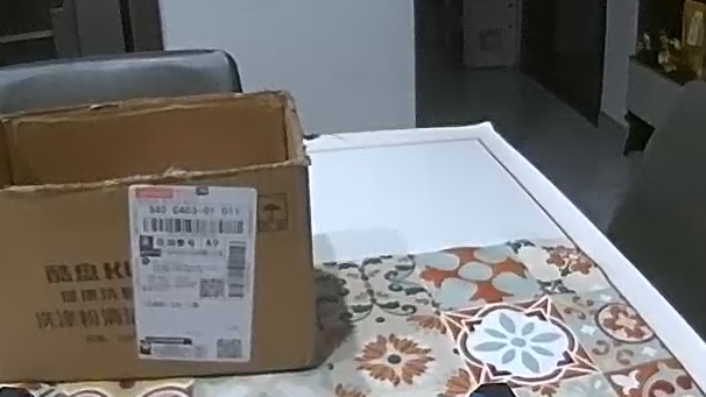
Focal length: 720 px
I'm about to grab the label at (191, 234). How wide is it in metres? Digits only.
0.073
